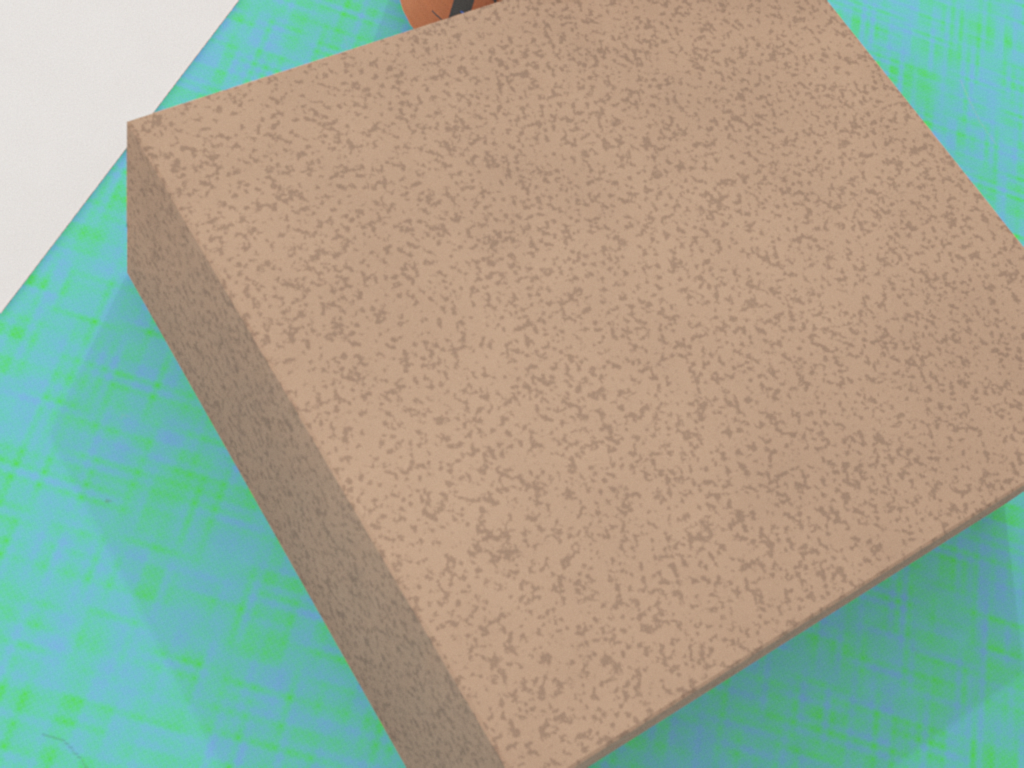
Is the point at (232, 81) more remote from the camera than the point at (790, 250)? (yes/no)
yes
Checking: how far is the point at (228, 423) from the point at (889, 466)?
0.183 m
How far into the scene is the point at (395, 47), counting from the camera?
0.388 m
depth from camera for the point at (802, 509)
0.352 m
